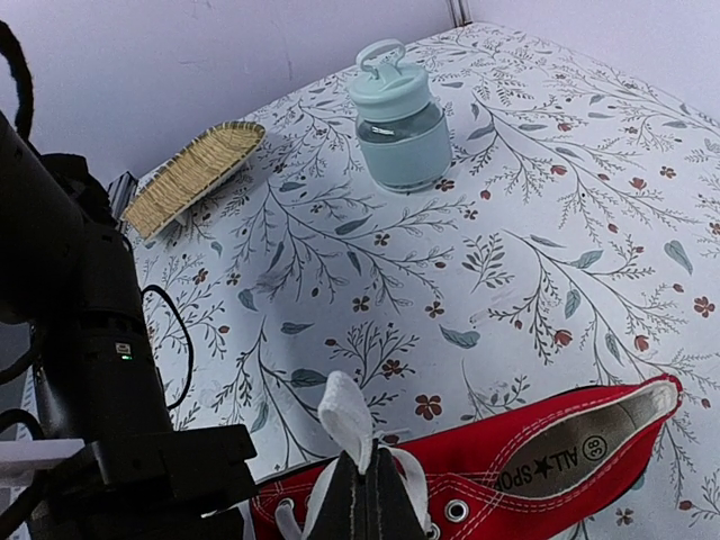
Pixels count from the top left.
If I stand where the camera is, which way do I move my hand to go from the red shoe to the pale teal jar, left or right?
left
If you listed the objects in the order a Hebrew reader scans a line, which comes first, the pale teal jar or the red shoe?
the red shoe
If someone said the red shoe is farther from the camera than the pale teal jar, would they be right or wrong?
wrong
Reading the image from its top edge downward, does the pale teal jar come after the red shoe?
no
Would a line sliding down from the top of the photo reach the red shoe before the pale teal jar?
no
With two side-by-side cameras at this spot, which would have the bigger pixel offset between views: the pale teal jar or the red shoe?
the red shoe
